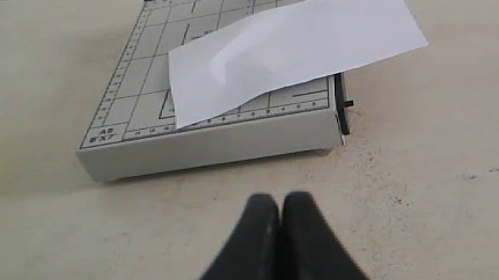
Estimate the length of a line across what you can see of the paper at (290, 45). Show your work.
Physical size ≈ 17.4 cm
Opposite edges: (171, 86), (406, 7)
Size in the image = √((406 - 171)² + (86 - 7)²) = 248 px
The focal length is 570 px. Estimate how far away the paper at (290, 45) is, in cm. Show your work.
Depth = focal length × physical size / size in the image = 570 × 17.4 / 248 = 40.0 cm
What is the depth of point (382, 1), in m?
0.398
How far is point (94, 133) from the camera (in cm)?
39.6
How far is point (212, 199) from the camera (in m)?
0.372
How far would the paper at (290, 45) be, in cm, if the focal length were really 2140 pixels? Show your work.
Depth = focal length × physical size / size in the image = 2140 × 17.4 / 248 = 150.1 cm
